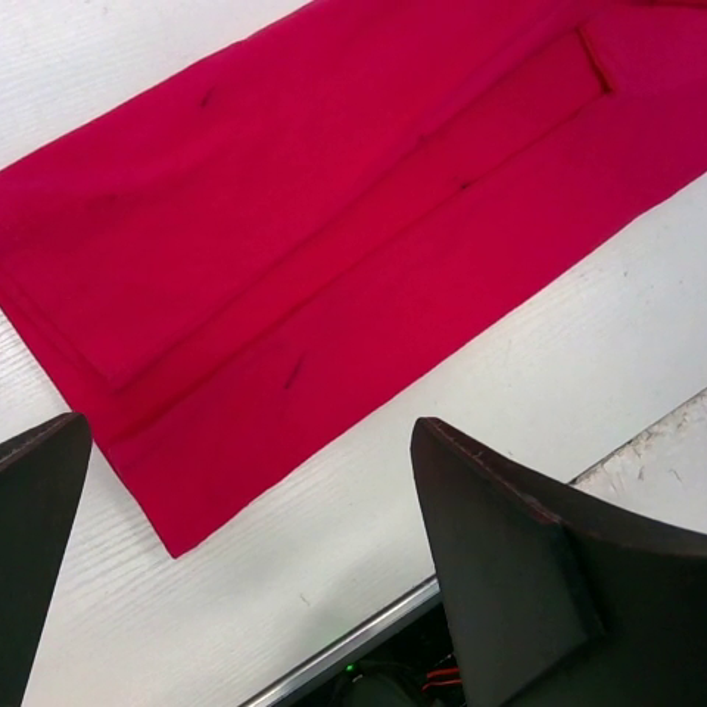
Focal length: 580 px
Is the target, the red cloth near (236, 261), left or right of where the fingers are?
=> Looks like left.
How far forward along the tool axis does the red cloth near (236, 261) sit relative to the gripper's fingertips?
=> It's 174 millimeters.
